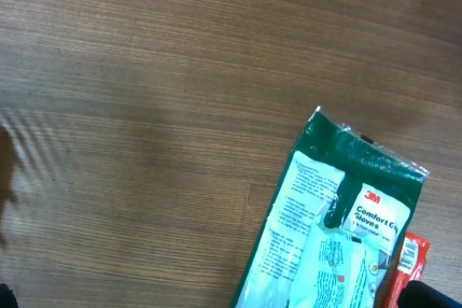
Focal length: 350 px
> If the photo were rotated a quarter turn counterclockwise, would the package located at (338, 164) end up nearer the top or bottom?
top
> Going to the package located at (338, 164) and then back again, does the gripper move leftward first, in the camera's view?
no
